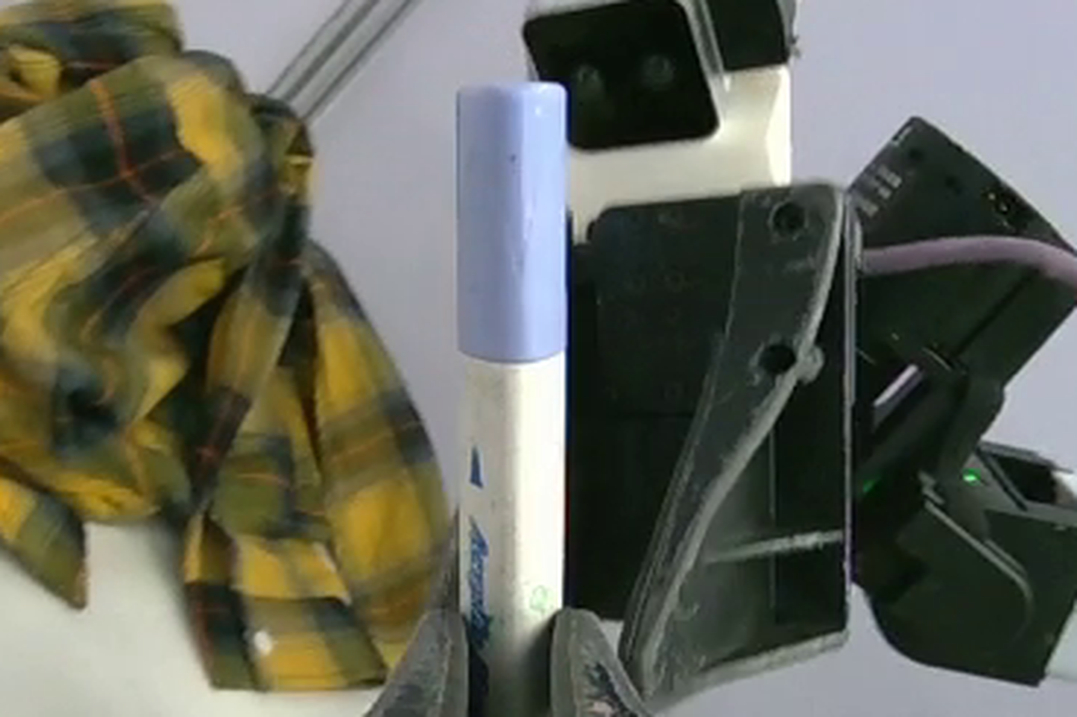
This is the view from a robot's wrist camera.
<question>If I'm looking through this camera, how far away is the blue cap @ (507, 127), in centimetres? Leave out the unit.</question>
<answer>12</answer>
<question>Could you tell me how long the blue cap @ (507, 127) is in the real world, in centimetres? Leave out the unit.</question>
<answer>3</answer>
